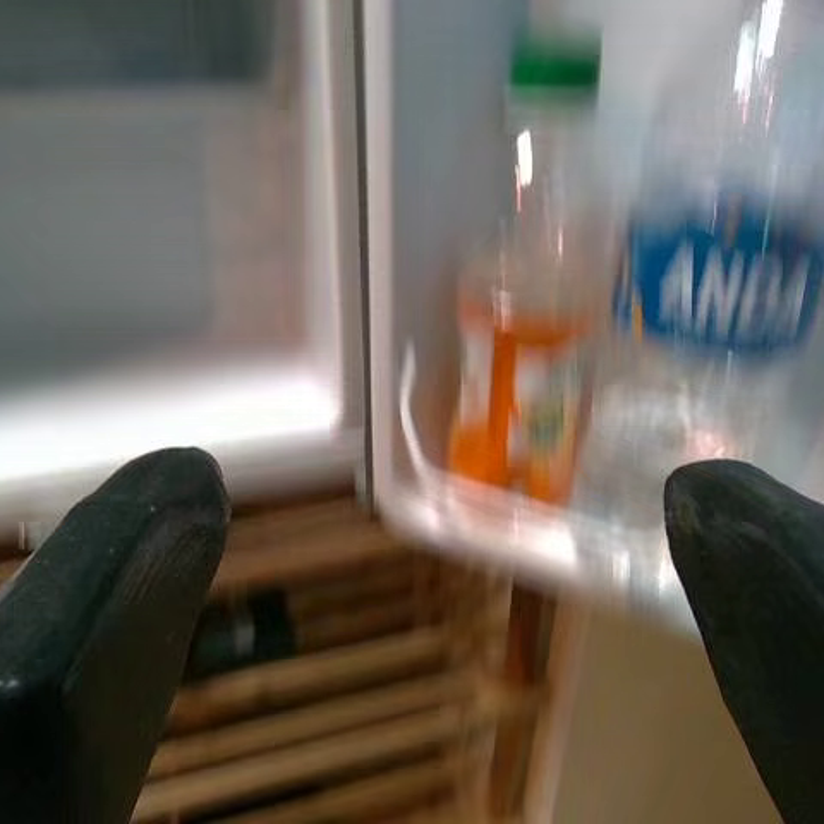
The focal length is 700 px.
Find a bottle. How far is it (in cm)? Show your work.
Position in the image: (531, 292)
Edges: (515, 490), (556, 44)
Size in the image = √((556 - 515)² + (490 - 44)²) = 448 px
Actual size ≈ 16.0 cm
Distance = focal length · actual size / size in the image = 700 · 16.0 / 448 = 25.0 cm
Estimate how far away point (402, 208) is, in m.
0.245
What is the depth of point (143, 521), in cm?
7.2
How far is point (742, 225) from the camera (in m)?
0.204
